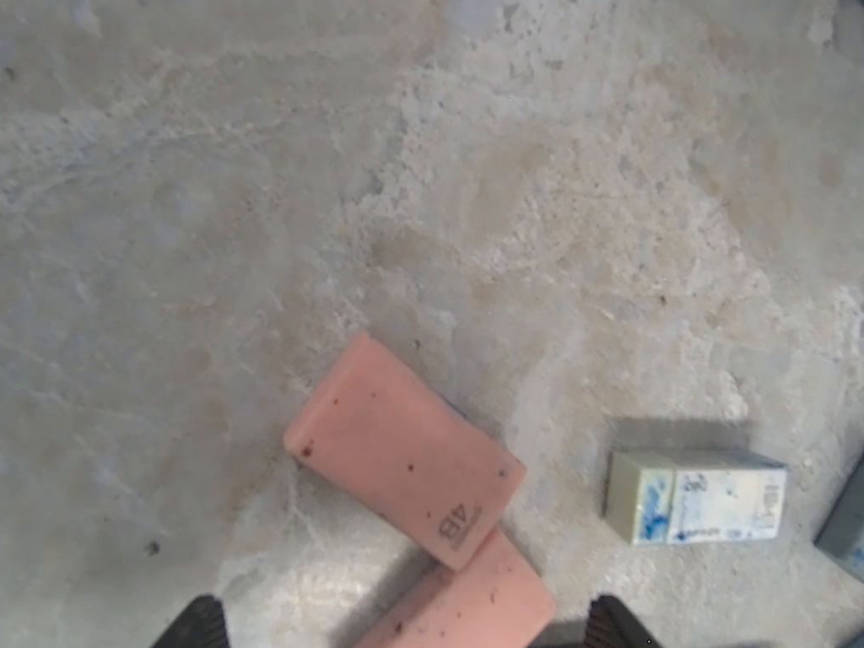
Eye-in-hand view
Input: Which side edge, right or left, could the white eraser reach only after the longer sideways trip?
A) right B) left
Output: B) left
Input: Were the white eraser dragged directly toward the gripper, would it drift right or left in this view?
A) left B) right
Output: A) left
